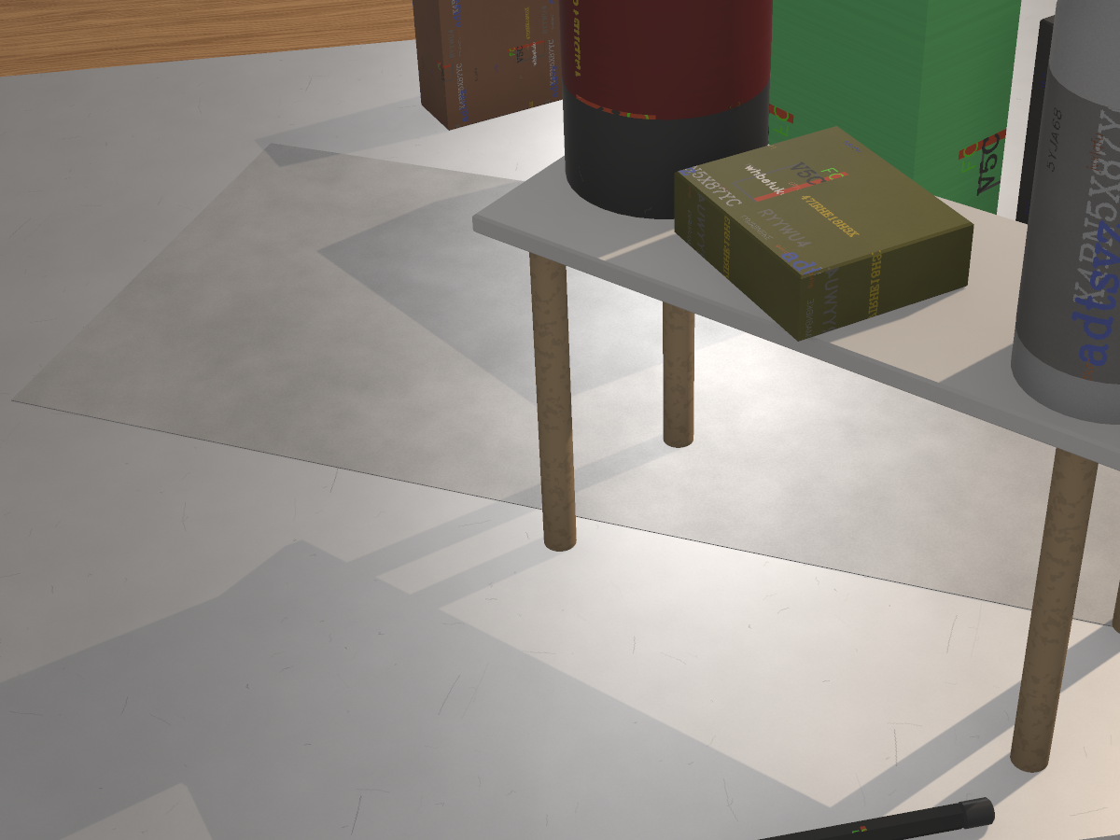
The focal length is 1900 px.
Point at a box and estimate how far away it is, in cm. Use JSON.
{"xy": [821, 231], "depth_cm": 62.8}
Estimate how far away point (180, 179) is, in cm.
103.8
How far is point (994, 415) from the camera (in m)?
0.59
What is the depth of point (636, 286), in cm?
66.2
